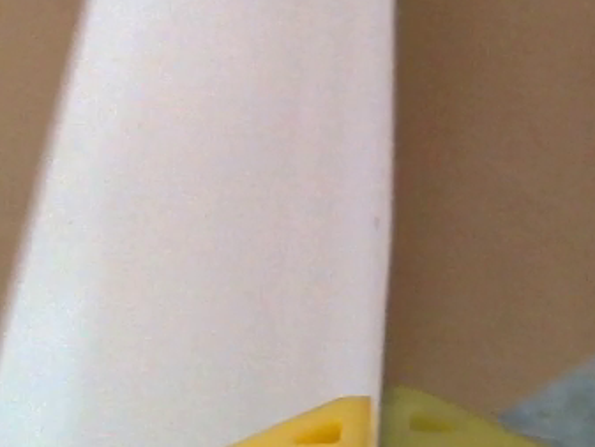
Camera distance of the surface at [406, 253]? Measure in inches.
10.2 inches

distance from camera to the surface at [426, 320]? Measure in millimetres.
256 millimetres

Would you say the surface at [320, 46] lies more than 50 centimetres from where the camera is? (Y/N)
N

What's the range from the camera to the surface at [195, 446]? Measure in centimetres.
26.7 centimetres

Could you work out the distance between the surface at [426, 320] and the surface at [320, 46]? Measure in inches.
4.5 inches

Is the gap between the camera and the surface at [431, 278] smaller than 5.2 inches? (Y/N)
N

